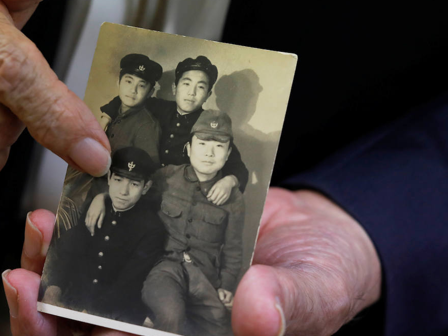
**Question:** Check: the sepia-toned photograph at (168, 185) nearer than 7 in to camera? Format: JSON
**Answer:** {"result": false}

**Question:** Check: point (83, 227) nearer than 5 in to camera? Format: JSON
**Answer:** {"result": false}

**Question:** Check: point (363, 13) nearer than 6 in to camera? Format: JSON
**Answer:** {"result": false}

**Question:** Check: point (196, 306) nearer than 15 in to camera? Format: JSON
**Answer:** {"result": true}

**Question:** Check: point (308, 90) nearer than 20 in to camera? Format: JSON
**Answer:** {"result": true}

